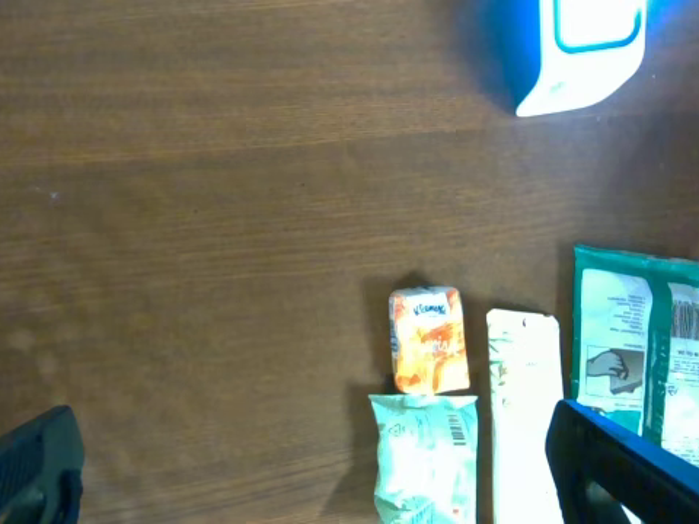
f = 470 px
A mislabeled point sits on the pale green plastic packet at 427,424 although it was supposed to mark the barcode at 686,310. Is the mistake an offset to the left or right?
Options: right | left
left
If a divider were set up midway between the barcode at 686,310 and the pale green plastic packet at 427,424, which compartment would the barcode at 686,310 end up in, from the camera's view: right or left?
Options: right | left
right
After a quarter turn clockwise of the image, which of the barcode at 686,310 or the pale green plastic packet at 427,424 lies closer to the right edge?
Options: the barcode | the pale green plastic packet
the barcode
